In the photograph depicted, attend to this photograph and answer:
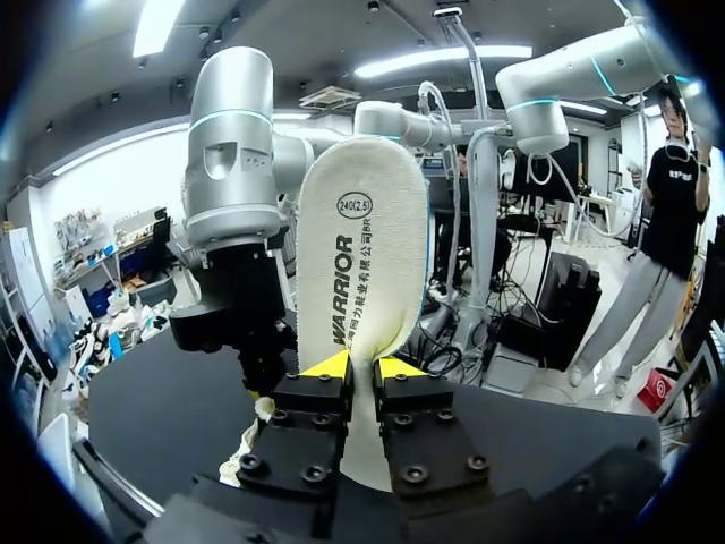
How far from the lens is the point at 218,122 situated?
154 mm

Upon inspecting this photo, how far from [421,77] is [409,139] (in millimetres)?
4638

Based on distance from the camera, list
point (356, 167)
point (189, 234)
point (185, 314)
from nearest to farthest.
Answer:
1. point (356, 167)
2. point (185, 314)
3. point (189, 234)

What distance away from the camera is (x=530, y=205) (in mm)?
1069

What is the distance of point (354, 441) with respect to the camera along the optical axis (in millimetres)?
105

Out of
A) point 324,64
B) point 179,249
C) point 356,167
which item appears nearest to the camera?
point 356,167

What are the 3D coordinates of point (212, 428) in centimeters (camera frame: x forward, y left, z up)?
(26.5, 25.1, -26.8)

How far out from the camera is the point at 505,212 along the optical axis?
3.848 ft

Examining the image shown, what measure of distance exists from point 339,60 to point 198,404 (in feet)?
16.35

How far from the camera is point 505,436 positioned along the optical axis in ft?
0.75

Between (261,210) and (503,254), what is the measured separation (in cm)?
181.7

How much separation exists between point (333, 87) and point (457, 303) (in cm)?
443.9

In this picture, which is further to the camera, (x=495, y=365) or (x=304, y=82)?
(x=304, y=82)

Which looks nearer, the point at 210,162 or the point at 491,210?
the point at 210,162

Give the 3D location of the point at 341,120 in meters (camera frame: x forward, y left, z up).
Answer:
(5.436, 0.607, 3.819)

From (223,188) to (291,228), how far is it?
1922 millimetres

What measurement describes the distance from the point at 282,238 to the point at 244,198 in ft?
4.49

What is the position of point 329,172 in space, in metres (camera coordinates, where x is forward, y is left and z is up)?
(0.103, 0.016, 0.043)

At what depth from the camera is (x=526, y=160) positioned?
29.10 inches

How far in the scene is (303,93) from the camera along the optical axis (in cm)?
411.1

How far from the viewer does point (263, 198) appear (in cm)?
18.8

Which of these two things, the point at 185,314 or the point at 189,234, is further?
the point at 189,234

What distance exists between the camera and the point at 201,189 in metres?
0.16
